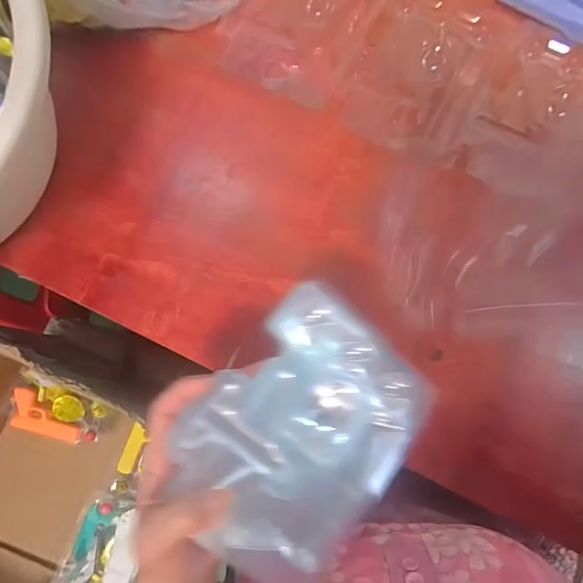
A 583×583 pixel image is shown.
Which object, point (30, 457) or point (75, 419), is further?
point (30, 457)

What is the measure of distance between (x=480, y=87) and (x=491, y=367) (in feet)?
0.89

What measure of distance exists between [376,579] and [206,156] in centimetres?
39.0

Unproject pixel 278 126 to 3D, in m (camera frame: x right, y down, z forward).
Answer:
(-0.012, -0.158, 0.401)

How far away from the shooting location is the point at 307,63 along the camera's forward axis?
0.41m

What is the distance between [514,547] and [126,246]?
0.41 meters

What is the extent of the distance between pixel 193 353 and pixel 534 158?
35.0 cm

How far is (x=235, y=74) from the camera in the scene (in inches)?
16.24

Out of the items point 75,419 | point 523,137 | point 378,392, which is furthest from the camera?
point 75,419

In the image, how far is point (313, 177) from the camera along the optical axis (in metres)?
0.39

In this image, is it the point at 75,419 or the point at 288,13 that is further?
the point at 75,419

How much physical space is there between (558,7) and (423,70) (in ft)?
0.49

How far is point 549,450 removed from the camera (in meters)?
0.33

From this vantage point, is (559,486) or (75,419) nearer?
(559,486)

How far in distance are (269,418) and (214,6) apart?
1.311ft

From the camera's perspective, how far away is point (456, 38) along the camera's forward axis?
408 millimetres

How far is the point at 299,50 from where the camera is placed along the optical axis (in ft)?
1.36

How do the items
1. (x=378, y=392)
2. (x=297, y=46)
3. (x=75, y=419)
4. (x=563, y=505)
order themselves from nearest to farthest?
(x=378, y=392), (x=563, y=505), (x=297, y=46), (x=75, y=419)

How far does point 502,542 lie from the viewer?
0.28 meters

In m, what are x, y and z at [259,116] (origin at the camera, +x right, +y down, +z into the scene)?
(-0.031, -0.169, 0.405)

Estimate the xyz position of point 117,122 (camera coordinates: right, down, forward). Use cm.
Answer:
(-16.8, -16.1, 40.2)

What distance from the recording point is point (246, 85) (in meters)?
0.41

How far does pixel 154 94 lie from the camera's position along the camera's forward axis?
41.0 centimetres
